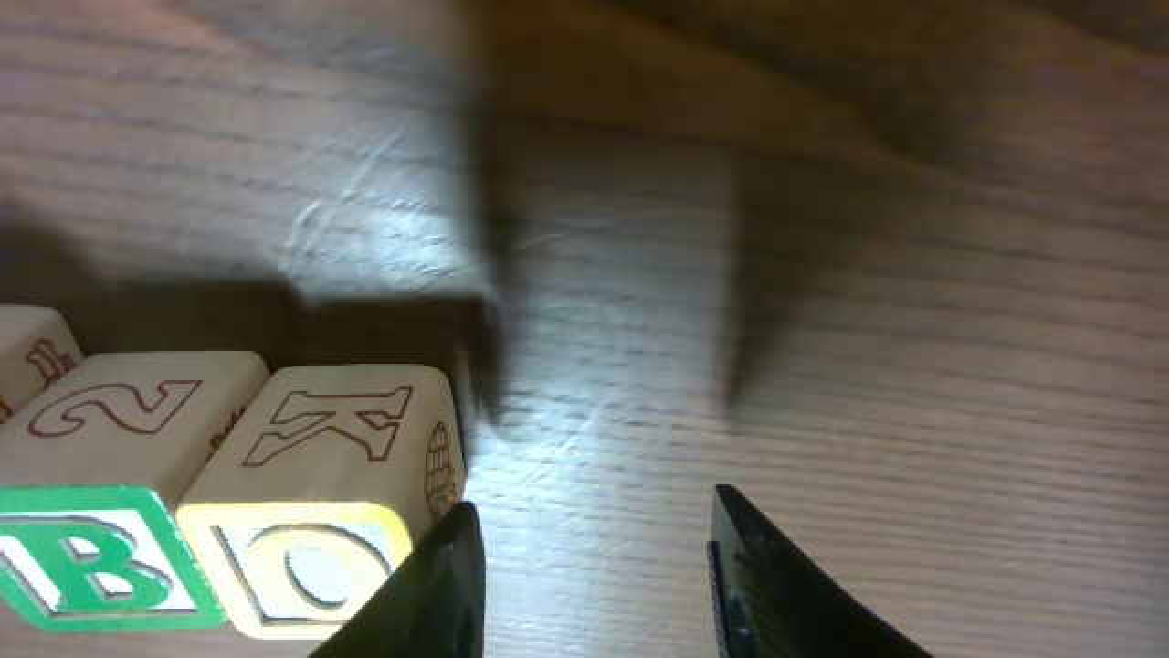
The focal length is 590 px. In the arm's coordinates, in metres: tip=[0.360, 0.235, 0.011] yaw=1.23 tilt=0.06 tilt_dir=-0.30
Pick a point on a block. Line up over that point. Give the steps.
Block: pixel (331, 481)
Going straight down, the gripper lands at: (577, 463)
Gap right in the picture ≈ -0.031 m
Gap up in the picture ≈ 0.023 m, ignoring height (the point only appears below the landing spot because of the viewpoint)
Picture right, in the arm's axes = (cos(yaw), sin(yaw)) = (cos(1.23), sin(1.23)) = (0.334, 0.942)
Picture up, in the arm's axes = (-sin(yaw), cos(yaw)) = (-0.942, 0.334)
Move = gap right * picture right + gap up * picture up = -0.031 * (0.334, 0.942) + 0.023 * (-0.942, 0.334) = (-0.032, -0.022) m
Target = tip + move = (0.360, 0.235) + (-0.032, -0.022) = (0.328, 0.213) m
Distance to move = sqrt((-0.032)^2 + (-0.022)^2) = 0.039 m
Lined up before the move (within 0.02 m)? 0.039 >= 0.02, so no
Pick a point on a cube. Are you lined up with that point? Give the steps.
Cube: pixel (39, 346)
Going straight down, the gripper lands at: (577, 463)
Gap right in the picture ≈ -0.082 m
Gap up in the picture ≈ 0.030 m
Picture right, in the arm's axes = (cos(yaw), sin(yaw)) = (cos(1.23), sin(1.23)) = (0.334, 0.942)
Picture up, in the arm's axes = (-sin(yaw), cos(yaw)) = (-0.942, 0.334)
Move = gap right * picture right + gap up * picture up = -0.082 * (0.334, 0.942) + 0.030 * (-0.942, 0.334) = (-0.056, -0.067) m
Target = tip + move = (0.360, 0.235) + (-0.056, -0.067) = (0.304, 0.168) m
Distance to move = sqrt((-0.056)^2 + (-0.067)^2) = 0.087 m
Lined up (within 0.02 m)? 0.087 >= 0.02, so no
